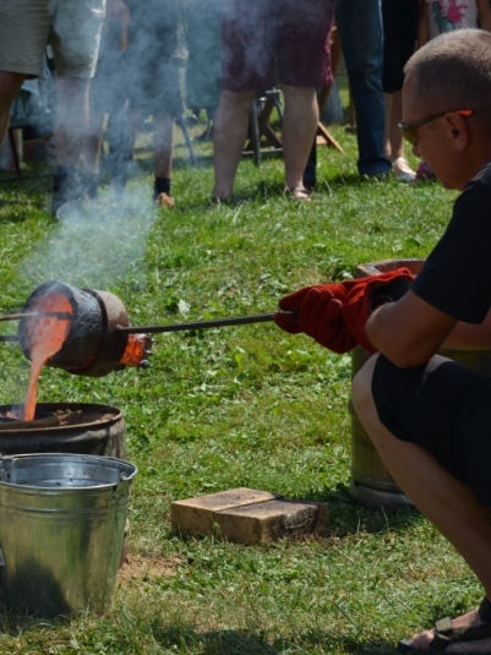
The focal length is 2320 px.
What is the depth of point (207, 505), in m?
7.283
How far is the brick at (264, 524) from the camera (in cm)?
704.5
